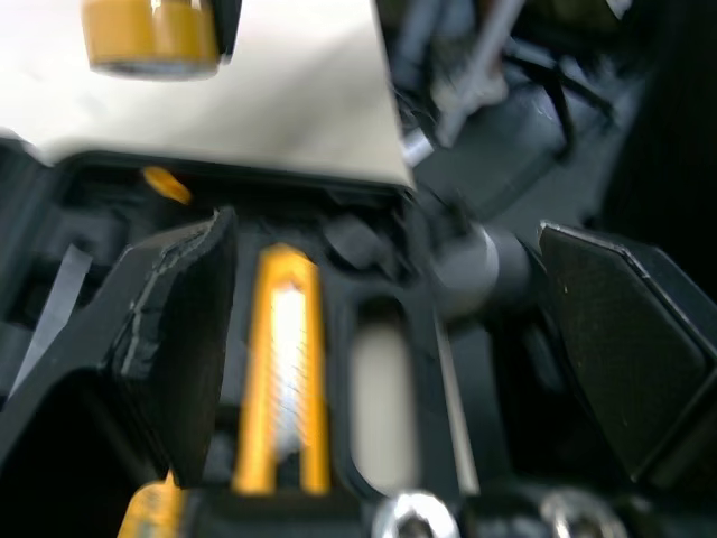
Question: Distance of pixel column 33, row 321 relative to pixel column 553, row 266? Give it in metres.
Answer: About 0.179m apart.

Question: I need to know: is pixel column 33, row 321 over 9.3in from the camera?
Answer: no

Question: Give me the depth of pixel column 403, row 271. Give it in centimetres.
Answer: I'd estimate 20.5cm.

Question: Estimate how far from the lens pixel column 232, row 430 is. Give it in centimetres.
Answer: Somewhere near 15.1cm.

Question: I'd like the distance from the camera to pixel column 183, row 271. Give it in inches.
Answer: It's roughly 2.6in from the lens.

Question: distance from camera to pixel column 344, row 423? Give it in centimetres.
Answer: Maybe 15.9cm.

